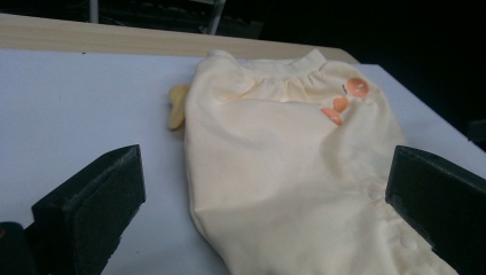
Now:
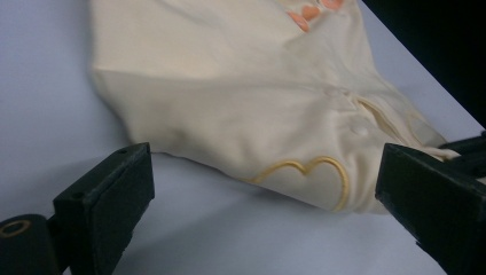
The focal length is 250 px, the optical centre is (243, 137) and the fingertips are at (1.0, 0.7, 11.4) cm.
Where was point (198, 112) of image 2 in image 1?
[276, 247]
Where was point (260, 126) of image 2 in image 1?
[327, 255]
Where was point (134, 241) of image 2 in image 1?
out of view
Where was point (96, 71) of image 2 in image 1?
[195, 213]
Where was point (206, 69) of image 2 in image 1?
[269, 188]
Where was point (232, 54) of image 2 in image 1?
[284, 167]
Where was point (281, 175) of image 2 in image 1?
out of view
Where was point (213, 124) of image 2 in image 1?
[292, 260]
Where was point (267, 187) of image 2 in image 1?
out of view
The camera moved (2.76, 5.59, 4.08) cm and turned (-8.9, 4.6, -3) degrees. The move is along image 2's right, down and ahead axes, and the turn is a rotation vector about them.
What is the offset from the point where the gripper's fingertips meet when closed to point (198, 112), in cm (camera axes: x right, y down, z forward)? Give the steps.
In image 1: (276, 247)
Lens distortion: small
Corrected for the turn = (276, 247) rotated by (8.9, -4.6, 3) degrees = (250, 204)
Disparity in y = 204 − 112 = 92 px
Pixels from centre = 204 − 137 = 67 px
Depth = (focal length × move down − pixels from centre × move ahead) / disparity = (250 × 5.59 − 67 × 4.08) / 92 = (1397.5 − 273.36) / 92 = 1124.14 / 92 = 12.2 cm
Right of the camera = (x − centre x) × depth / focal length = (198 − 243) × 12.2 / 250 = -2.2 cm
Down from the camera = (y − centre y) × depth / focal length = (112 − 137) × 12.2 / 250 = -1.2 cm
Offset = (right, down, depth) − fingertips = (-2.2, -1.2, 12.2) − (1.0, 0.7, 11.4) = (-3.2, -1.9, 0.8) cm
Between the fingers? maybe
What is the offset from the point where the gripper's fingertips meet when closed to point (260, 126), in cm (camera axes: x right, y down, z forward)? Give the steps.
In image 1: (327, 255)
Lens distortion: small
Corrected for the turn = (327, 255) rotated by (8.9, -4.6, 3) degrees = (296, 212)
Disparity in y = 212 − 126 = 86 px
Pixels from centre = 212 − 137 = 75 px
Depth = (focal length × move down − pixels from centre × move ahead) / disparity = (250 × 5.59 − 75 × 4.08) / 86 = (1397.5 − 306) / 86 = 1091.5 / 86 = 12.7 cm
Right of the camera = (x − centre x) × depth / focal length = (260 − 243) × 12.7 / 250 = 0.9 cm
Down from the camera = (y − centre y) × depth / focal length = (126 − 137) × 12.7 / 250 = -0.6 cm
Offset = (right, down, depth) − fingertips = (0.9, -0.6, 12.7) − (1.0, 0.7, 11.4) = (-0.1, -1.3, 1.3) cm
Between the fingers? no
